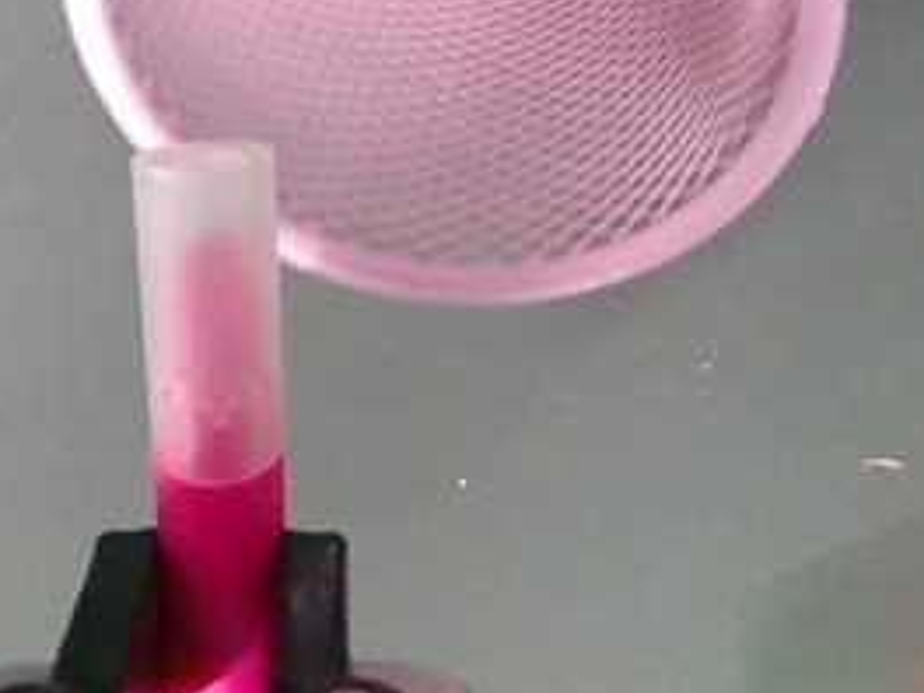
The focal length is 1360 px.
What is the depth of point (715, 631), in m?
0.378
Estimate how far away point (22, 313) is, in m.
0.360
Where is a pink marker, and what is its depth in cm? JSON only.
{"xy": [201, 194], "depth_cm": 14.0}
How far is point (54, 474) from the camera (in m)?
0.403
